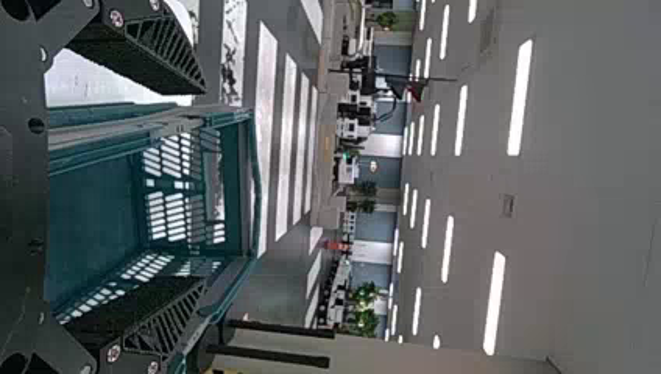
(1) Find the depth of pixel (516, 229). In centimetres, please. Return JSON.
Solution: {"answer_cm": 362.7}
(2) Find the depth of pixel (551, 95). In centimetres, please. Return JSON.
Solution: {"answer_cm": 316.6}
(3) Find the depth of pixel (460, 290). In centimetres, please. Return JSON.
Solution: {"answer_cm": 537.2}
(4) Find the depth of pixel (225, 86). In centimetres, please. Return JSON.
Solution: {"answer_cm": 236.3}
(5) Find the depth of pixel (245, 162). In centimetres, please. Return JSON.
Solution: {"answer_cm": 40.3}
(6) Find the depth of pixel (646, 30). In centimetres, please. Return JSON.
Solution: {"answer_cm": 215.1}
